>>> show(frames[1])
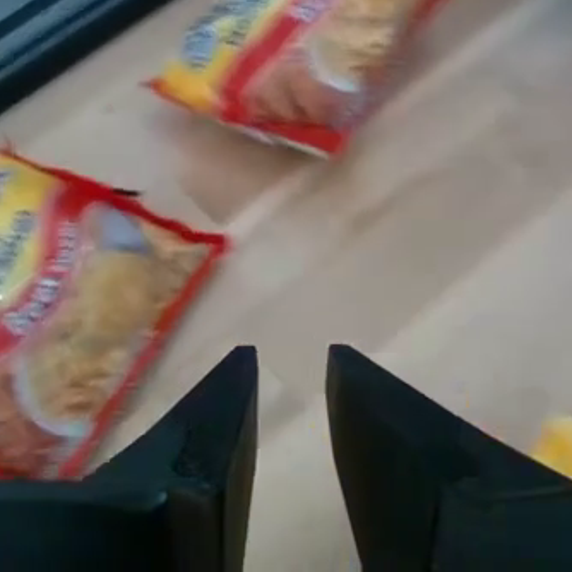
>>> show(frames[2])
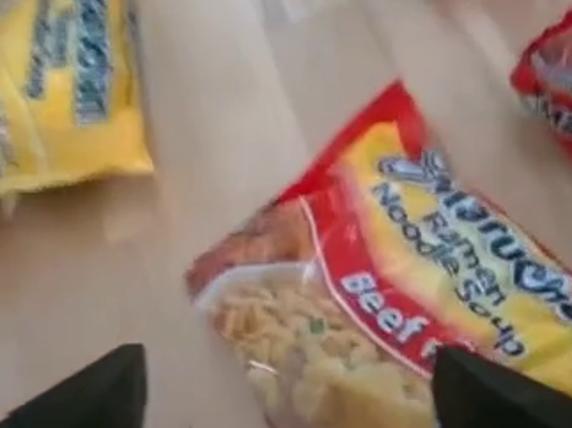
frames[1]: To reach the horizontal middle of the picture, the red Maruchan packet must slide right.
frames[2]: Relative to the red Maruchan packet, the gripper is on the left.
